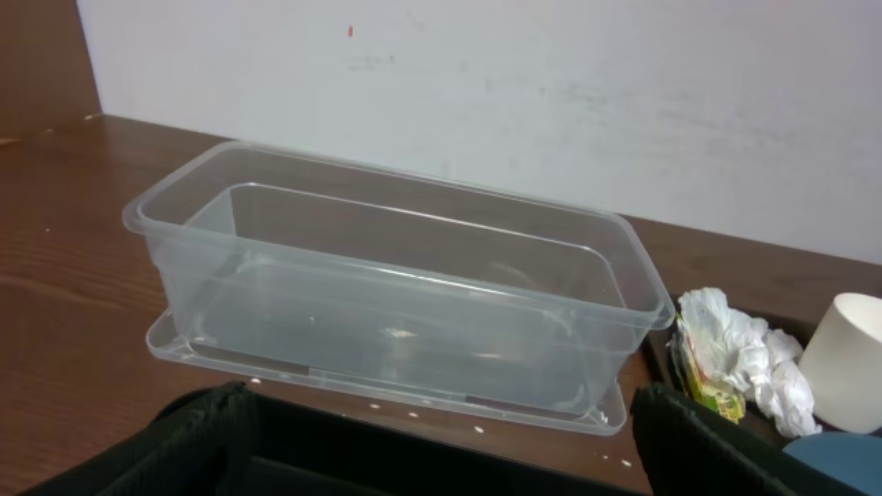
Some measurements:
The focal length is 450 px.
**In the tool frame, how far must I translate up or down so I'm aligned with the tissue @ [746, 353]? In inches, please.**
5.9 down

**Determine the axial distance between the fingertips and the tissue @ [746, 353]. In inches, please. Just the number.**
7.9

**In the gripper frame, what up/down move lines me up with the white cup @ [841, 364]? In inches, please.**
5.4 down

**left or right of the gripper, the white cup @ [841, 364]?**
right

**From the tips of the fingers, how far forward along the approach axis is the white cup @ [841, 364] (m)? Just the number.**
0.174

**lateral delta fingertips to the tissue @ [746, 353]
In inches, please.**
9.2 to the right

